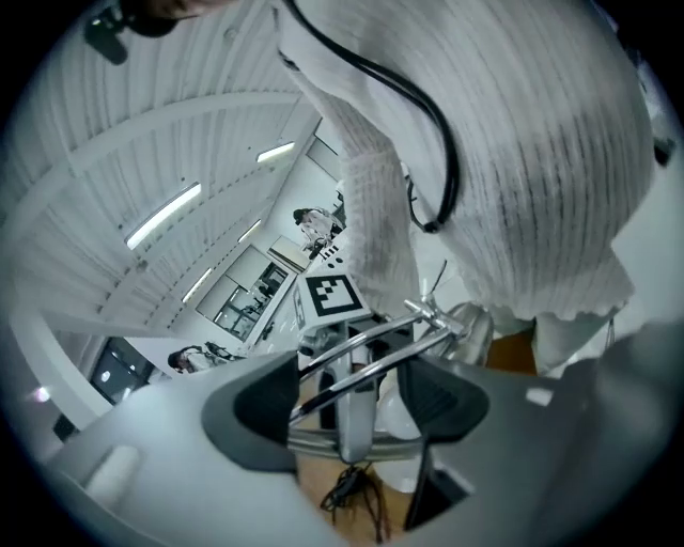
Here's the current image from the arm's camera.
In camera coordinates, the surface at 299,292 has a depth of 161 millimeters.
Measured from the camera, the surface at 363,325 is 157 millimeters away.
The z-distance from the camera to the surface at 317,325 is 142 millimeters.
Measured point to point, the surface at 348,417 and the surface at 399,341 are 99 millimeters apart.
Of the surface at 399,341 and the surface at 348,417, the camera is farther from the surface at 399,341.
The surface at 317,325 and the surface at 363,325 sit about 47 millimeters from each other.
